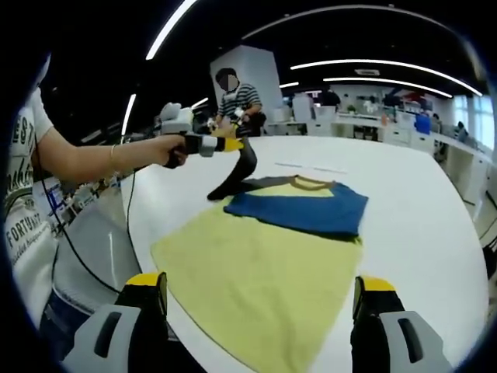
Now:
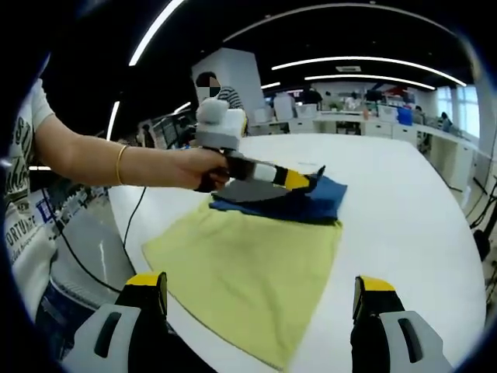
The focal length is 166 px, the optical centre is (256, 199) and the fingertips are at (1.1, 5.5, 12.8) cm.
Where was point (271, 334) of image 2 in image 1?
[280, 352]
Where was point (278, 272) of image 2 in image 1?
[292, 285]
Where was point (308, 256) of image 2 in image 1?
[325, 273]
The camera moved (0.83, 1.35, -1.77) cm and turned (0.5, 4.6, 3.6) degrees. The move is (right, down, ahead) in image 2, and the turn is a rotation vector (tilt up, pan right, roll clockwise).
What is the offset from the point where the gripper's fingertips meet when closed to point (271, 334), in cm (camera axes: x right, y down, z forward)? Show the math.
Match in image 1: (280, 352)
Lens distortion: too large to triangulate
Estimated depth ≈ 13.5 cm
Right of the camera ≈ 1.7 cm
Down from the camera ≈ 14.7 cm
From the fingertips = (right, down, depth) - fingertips = (1.7, 14.7, 13.5) - (1.1, 5.5, 12.8) = (0.6, 9.2, 0.7) cm
Between the fingers? no
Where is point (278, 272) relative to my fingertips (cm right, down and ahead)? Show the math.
Match in image 1: (292, 285)
Lens distortion: too large to triangulate
Estimated depth ≈ 20.8 cm
Right of the camera ≈ 2.9 cm
Down from the camera ≈ 9.9 cm
From the fingertips = (right, down, depth) - fingertips = (2.9, 9.9, 20.8) - (1.1, 5.5, 12.8) = (1.8, 4.4, 8.0) cm
Between the fingers? no
